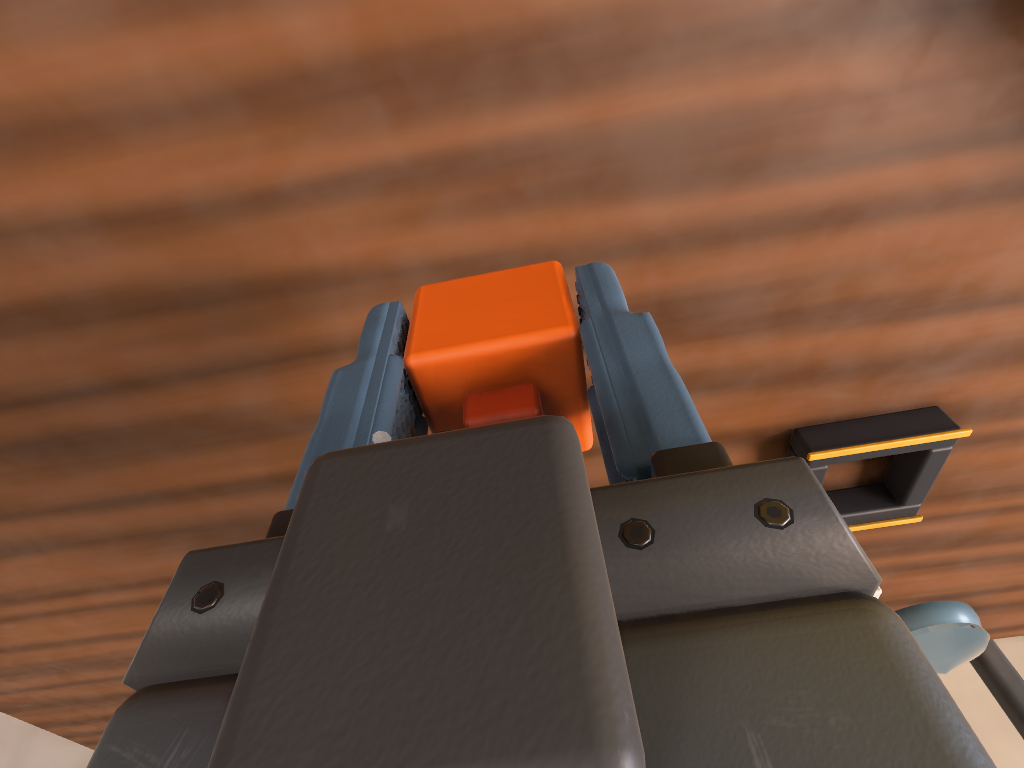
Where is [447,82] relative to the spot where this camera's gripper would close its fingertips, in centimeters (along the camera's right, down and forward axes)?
(-2.3, -10.9, 6.0)

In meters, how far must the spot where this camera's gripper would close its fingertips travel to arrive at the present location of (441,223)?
0.121

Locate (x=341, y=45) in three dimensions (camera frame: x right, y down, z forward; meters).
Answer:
(-0.069, -0.138, 0.207)

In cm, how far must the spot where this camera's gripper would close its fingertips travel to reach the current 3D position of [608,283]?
3.9

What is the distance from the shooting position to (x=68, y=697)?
1.984 ft

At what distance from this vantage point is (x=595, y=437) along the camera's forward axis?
36.2 centimetres

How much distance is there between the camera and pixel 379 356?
0.129 m

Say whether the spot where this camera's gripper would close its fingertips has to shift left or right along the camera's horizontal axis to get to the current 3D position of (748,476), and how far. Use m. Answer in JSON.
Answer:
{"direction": "right", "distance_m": 0.038}

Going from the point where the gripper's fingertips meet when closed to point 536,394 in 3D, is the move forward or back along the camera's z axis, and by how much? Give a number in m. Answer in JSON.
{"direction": "back", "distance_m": 0.028}

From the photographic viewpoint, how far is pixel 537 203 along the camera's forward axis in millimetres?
252

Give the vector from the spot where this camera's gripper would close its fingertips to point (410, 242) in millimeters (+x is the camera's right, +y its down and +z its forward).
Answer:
(-47, -54, 105)

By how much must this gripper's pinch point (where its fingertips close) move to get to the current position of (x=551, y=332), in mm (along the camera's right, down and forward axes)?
(15, 6, -31)

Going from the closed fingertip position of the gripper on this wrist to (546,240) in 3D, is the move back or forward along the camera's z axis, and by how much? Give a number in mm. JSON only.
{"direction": "forward", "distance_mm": 108}

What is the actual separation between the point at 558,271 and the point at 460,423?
0.171ft

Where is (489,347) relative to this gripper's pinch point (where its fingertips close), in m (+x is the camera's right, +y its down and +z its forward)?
(-0.001, 0.010, -0.030)

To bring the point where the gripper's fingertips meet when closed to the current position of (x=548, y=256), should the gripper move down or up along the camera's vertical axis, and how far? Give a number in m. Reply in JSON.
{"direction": "up", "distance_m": 0.049}

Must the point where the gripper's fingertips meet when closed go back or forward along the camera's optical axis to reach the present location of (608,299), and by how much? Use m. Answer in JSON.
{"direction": "back", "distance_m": 0.028}

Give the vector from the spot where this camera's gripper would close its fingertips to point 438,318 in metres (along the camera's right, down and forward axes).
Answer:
(-0.015, 0.001, -0.018)

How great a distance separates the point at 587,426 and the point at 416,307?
60mm

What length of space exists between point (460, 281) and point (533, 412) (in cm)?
5.2
